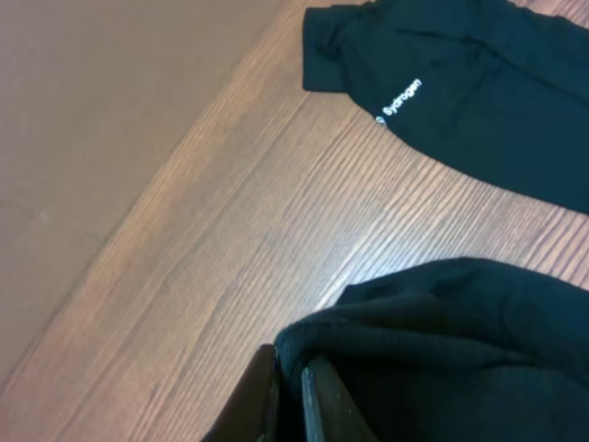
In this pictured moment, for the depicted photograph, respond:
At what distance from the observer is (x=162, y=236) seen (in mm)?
682

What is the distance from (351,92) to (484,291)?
328mm

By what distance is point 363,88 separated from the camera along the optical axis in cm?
59.9

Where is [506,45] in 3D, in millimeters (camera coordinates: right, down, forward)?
(266, -220, 530)

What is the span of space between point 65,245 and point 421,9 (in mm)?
642

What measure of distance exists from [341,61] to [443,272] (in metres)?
0.352

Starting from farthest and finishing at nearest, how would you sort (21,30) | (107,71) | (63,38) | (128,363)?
1. (128,363)
2. (107,71)
3. (63,38)
4. (21,30)

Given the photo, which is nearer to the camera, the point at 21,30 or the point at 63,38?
the point at 21,30

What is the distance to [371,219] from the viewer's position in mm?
546

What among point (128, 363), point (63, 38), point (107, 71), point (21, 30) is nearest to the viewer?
point (21, 30)

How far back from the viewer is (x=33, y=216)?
0.604m

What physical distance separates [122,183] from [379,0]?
494mm

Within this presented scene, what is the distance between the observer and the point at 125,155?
66.6cm

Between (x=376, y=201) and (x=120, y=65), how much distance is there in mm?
400

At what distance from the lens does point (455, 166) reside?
519 millimetres

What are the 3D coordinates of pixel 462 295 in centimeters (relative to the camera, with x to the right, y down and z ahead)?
(17.7, 7.8, 45.3)

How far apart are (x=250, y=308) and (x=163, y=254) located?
0.185 meters

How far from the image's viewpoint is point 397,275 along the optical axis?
0.499 m

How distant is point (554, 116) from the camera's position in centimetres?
48.5

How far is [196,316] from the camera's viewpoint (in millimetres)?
607

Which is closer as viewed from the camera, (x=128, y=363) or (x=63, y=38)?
(x=63, y=38)

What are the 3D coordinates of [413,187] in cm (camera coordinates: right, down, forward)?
(14.9, -4.2, 53.7)

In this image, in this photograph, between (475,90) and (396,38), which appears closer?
(475,90)
